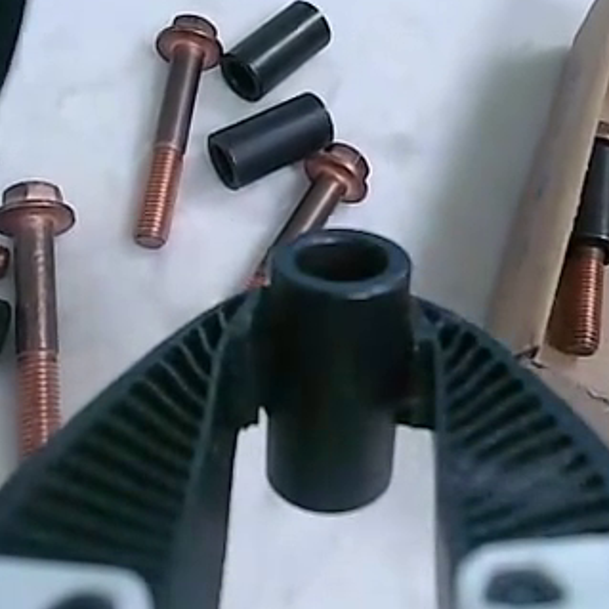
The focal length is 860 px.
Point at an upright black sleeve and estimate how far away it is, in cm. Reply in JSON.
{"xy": [338, 298], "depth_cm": 11.6}
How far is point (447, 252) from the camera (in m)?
0.261
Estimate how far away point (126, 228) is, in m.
0.245
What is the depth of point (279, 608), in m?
0.200
